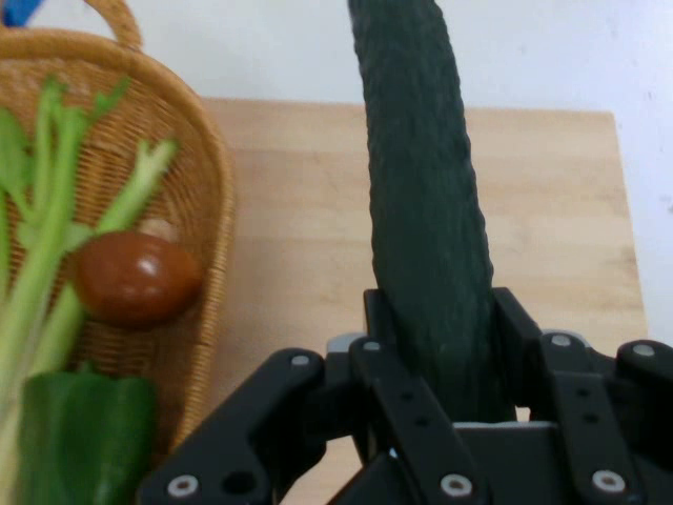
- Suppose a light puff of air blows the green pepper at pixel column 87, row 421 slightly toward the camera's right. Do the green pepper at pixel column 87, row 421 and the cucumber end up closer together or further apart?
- Closer together.
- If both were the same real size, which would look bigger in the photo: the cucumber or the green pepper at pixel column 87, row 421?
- The cucumber.
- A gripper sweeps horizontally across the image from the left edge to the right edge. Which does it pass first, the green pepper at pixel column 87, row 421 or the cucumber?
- The green pepper.
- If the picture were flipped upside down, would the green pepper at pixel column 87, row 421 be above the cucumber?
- Yes.
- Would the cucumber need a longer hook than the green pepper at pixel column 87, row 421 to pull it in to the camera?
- No.
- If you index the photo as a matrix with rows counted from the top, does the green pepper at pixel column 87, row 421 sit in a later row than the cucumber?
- Yes.
